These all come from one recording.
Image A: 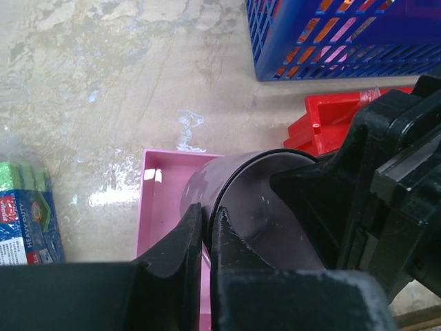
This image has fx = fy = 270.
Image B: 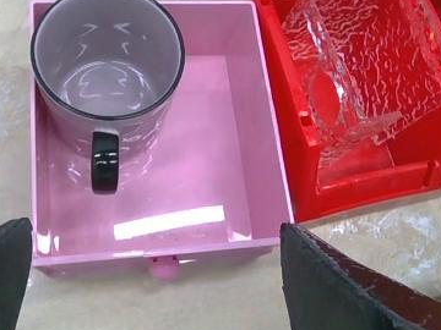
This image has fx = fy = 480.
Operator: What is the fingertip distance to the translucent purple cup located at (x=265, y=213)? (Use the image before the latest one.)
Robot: 6.6 centimetres
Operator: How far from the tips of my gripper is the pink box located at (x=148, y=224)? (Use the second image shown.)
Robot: 18.9 centimetres
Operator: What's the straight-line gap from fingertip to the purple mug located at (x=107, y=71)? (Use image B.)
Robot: 22.3 centimetres
